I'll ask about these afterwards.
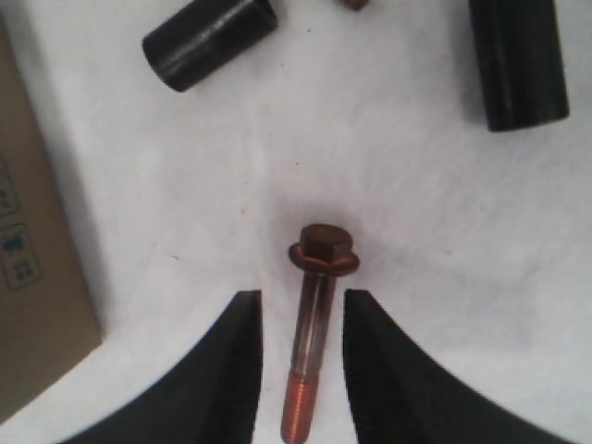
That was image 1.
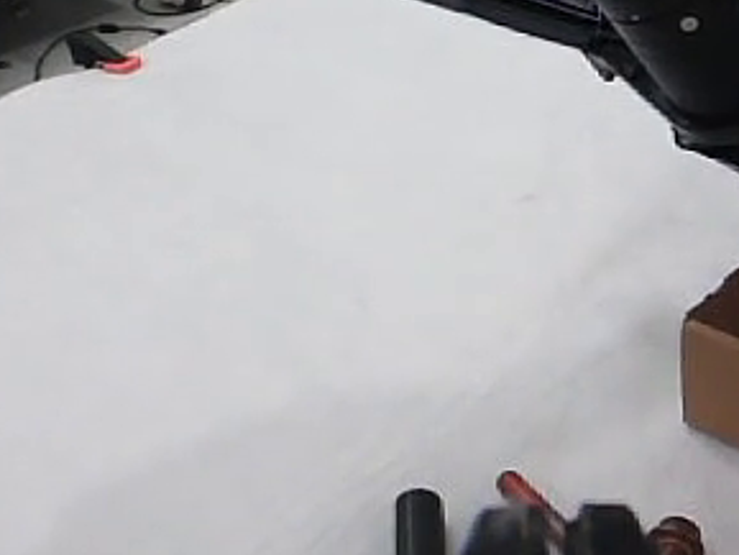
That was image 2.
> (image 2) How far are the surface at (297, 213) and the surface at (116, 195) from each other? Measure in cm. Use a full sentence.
Taking depth into account, the surface at (297, 213) and the surface at (116, 195) are 10.7 cm apart.
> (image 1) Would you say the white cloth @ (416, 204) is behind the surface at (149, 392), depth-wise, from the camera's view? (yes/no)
Yes
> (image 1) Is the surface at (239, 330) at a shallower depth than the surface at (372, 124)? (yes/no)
Yes
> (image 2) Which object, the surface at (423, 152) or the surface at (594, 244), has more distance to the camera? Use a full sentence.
Ranking the surface at (423, 152) and the surface at (594, 244) by depth, the farther comes out as the surface at (423, 152).
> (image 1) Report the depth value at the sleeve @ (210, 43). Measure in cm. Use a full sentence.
From the lens, the sleeve @ (210, 43) is about 11.9 cm away.
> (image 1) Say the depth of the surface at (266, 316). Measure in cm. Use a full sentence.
From the lens, the surface at (266, 316) is about 14.8 cm away.
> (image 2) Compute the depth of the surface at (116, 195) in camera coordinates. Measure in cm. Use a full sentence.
In camera coordinates, the surface at (116, 195) has a depth of 70.0 cm.
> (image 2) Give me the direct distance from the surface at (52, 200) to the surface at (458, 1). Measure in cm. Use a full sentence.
A string stretched from the surface at (52, 200) to the surface at (458, 1) would measure 30.8 cm.
